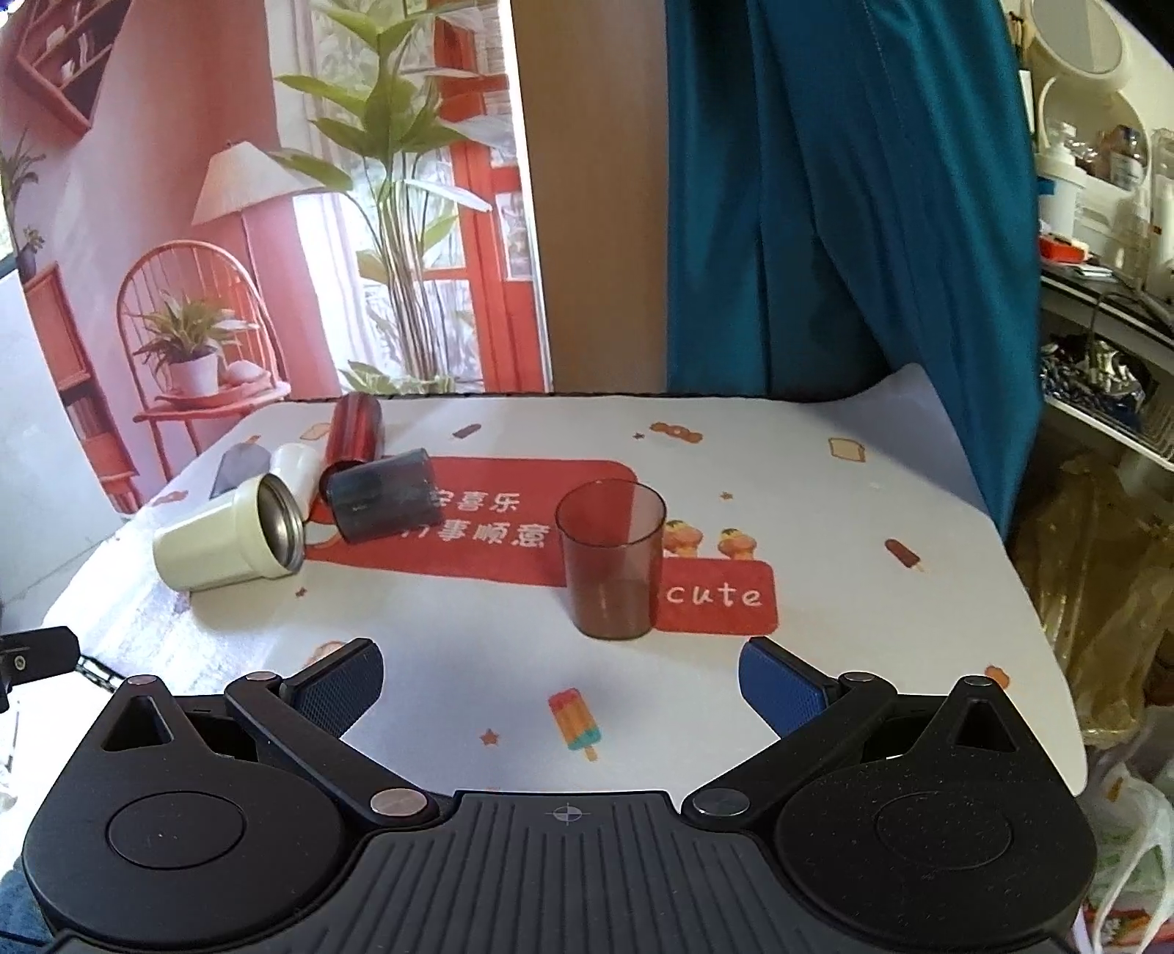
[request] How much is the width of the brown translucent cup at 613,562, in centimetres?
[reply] approximately 6.2cm
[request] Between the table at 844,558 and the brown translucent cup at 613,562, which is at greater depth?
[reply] the table
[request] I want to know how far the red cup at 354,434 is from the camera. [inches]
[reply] approximately 21.2in
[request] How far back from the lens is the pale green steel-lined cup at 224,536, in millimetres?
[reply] approximately 394mm
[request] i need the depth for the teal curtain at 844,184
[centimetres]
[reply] approximately 37.6cm
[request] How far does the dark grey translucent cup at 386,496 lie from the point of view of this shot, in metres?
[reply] approximately 0.451m
